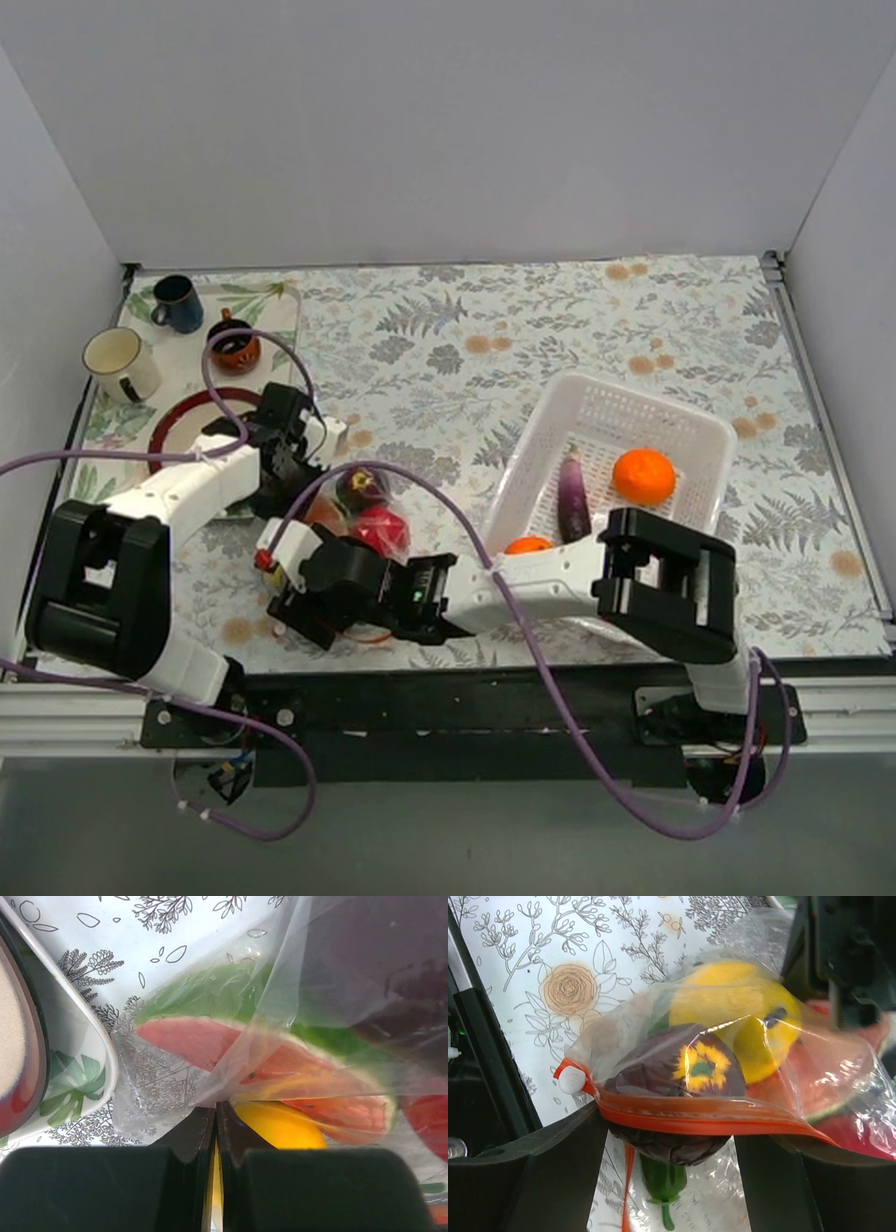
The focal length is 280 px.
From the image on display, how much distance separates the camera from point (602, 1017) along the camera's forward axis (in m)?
0.197

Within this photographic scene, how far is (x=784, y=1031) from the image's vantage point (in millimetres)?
142

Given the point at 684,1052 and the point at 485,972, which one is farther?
the point at 485,972

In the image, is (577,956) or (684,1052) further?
(577,956)

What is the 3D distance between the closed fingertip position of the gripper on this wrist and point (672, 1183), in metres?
0.054

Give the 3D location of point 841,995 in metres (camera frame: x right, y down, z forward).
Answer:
(0.059, -0.025, 0.094)

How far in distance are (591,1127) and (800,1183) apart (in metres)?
0.082

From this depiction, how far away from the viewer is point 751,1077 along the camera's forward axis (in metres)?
0.142

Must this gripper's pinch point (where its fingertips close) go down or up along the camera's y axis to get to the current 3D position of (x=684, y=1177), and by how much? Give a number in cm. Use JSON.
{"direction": "down", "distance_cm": 5.1}

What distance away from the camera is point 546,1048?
19.4 cm

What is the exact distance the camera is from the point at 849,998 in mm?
93

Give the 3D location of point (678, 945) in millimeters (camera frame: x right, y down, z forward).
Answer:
(5, -92, 206)

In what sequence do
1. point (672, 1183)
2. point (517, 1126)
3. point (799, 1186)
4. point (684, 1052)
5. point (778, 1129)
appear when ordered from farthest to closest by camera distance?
1. point (517, 1126)
2. point (672, 1183)
3. point (684, 1052)
4. point (778, 1129)
5. point (799, 1186)

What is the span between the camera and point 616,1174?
18.9 centimetres

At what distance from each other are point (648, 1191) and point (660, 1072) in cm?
11.3

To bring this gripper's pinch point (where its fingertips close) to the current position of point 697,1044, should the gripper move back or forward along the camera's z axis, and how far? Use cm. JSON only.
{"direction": "back", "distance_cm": 3.0}

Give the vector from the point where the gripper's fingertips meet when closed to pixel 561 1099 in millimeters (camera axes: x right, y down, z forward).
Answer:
(-76, 4, 42)

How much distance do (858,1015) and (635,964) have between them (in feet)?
0.507

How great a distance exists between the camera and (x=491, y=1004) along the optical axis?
19.6 cm

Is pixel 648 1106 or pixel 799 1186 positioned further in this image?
pixel 648 1106

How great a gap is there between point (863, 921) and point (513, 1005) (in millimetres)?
206

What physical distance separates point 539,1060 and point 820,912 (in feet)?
0.598

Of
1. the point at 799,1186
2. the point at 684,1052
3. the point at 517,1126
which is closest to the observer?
the point at 799,1186

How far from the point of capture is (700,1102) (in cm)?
9.9

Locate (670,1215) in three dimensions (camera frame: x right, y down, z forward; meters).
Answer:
(-0.001, 0.102, 0.189)

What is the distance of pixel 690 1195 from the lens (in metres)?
0.191

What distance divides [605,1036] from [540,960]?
78 millimetres
